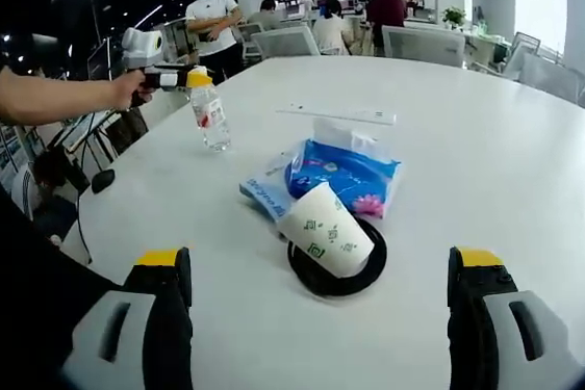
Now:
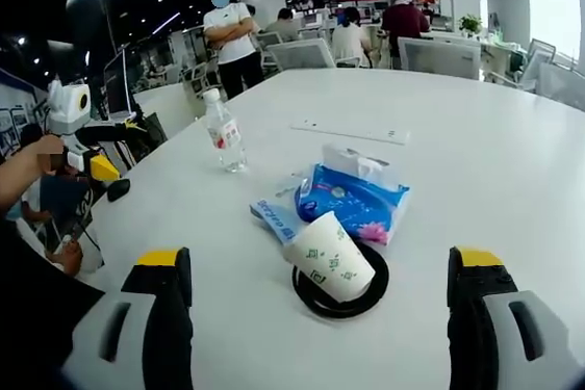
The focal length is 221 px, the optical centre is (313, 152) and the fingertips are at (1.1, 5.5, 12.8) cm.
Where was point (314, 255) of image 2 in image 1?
[312, 226]
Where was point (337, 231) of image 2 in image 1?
[334, 201]
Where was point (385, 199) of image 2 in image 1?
[379, 171]
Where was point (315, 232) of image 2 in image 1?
[312, 202]
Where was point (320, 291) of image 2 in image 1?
[317, 267]
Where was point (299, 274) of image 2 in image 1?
[294, 249]
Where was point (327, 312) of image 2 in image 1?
[324, 290]
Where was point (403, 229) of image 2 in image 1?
[397, 203]
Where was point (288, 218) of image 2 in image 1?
[279, 196]
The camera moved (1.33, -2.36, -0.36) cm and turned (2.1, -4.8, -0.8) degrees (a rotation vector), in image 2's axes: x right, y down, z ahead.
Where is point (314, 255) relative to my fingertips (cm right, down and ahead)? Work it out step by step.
Match in image 1: (312, 226)
Lens distortion: too large to triangulate
Depth ≈ 19.7 cm
Right of the camera ≈ 0.1 cm
Down from the camera ≈ 10.0 cm
From the fingertips = (right, down, depth) - fingertips = (0.1, 10.0, 19.7) - (1.1, 5.5, 12.8) = (-1.0, 4.5, 6.9) cm
Would the fingertips close on that exact spot? no
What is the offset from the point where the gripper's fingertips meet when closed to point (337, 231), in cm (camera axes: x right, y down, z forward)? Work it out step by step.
Match in image 1: (334, 201)
Lens distortion: too large to triangulate
Depth ≈ 21.2 cm
Right of the camera ≈ 2.4 cm
Down from the camera ≈ 8.0 cm
From the fingertips = (right, down, depth) - fingertips = (2.4, 8.0, 21.2) - (1.1, 5.5, 12.8) = (1.3, 2.5, 8.4) cm
Would the fingertips close on that exact spot? no
